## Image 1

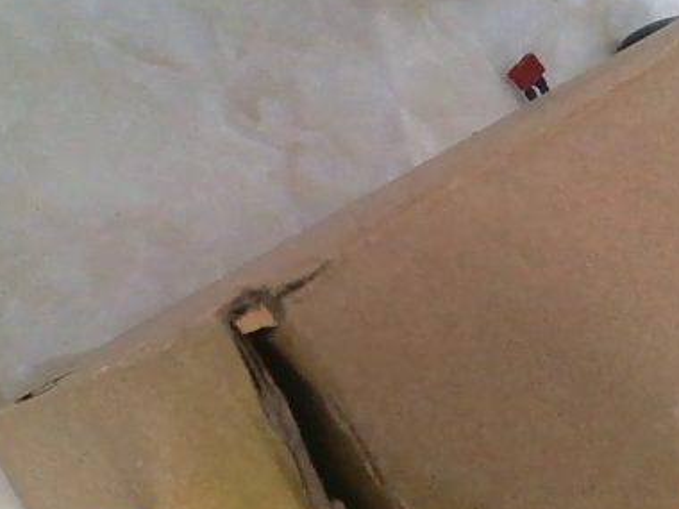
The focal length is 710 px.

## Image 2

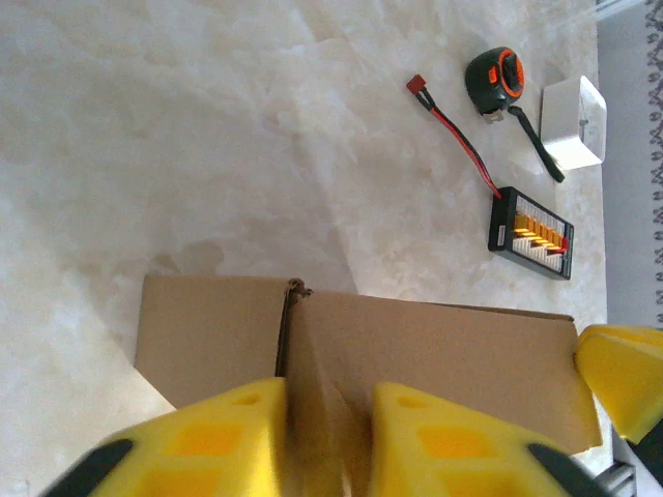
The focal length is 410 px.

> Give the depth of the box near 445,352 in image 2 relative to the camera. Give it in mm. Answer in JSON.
{"result_mm": 117}
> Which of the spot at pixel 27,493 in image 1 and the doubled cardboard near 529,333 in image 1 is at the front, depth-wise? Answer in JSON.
{"result": "doubled cardboard near 529,333 in image 1"}
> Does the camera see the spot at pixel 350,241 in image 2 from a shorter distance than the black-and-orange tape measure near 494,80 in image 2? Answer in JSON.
{"result": true}
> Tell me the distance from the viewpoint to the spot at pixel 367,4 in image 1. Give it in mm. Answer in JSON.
{"result_mm": 271}
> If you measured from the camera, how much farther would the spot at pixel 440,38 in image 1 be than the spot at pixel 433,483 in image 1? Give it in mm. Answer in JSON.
{"result_mm": 230}
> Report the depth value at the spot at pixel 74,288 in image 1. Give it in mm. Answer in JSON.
{"result_mm": 193}
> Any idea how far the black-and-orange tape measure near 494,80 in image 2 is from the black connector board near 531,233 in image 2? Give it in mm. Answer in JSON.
{"result_mm": 154}
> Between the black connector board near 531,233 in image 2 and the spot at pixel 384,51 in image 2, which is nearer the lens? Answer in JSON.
{"result": "spot at pixel 384,51 in image 2"}
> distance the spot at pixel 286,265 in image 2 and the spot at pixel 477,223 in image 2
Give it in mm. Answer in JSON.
{"result_mm": 219}
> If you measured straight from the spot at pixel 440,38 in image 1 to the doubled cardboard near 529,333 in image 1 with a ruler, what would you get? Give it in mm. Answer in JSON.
{"result_mm": 241}
